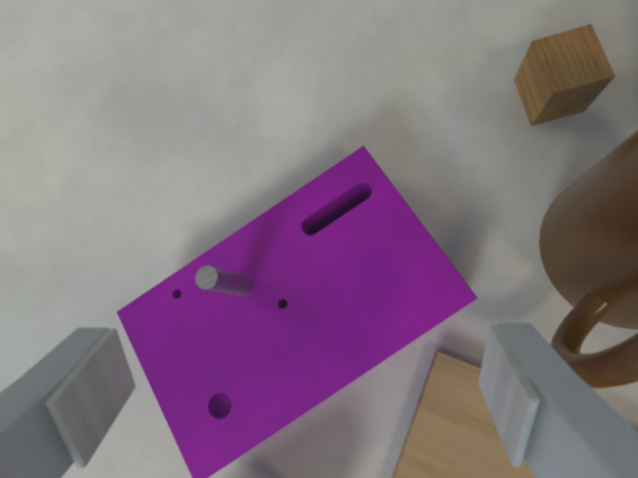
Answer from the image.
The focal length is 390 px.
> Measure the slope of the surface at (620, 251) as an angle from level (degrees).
90°
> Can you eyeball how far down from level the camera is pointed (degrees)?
73°
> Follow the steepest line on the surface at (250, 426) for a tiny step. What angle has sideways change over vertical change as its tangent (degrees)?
90°
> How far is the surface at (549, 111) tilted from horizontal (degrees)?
90°
